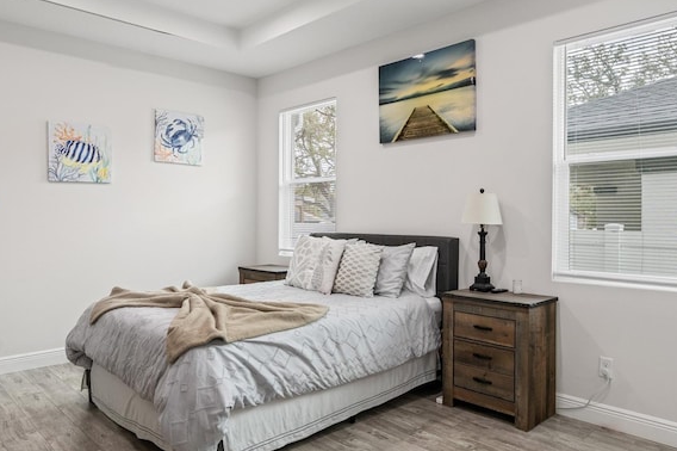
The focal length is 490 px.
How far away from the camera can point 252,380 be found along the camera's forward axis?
2.33 m

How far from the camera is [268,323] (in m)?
2.56

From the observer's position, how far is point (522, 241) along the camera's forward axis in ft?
10.7

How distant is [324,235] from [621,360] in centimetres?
254

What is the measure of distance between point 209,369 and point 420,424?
4.55ft

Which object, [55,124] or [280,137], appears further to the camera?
[280,137]

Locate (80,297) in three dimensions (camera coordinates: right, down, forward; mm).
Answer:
(-2247, 628, 4371)

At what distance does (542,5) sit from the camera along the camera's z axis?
3.16 m

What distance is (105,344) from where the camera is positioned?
287cm

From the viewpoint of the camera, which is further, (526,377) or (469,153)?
(469,153)

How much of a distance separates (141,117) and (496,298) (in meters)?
3.63

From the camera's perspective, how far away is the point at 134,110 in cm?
467

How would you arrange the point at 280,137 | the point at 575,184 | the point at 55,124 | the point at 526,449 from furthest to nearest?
the point at 280,137 > the point at 55,124 > the point at 575,184 > the point at 526,449

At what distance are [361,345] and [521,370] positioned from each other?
93cm

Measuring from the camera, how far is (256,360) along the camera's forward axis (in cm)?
237

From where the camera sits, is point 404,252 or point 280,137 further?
point 280,137

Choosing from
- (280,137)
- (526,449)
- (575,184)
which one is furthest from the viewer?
(280,137)

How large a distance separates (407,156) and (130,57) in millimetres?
2764

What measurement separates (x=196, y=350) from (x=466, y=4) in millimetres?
2945

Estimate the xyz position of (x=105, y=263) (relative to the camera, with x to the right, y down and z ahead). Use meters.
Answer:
(-2.10, 0.34, 4.52)

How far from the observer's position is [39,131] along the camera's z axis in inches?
163

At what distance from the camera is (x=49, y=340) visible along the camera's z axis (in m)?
4.20

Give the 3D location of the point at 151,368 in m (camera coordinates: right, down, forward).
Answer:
(-0.90, 0.69, 2.42)
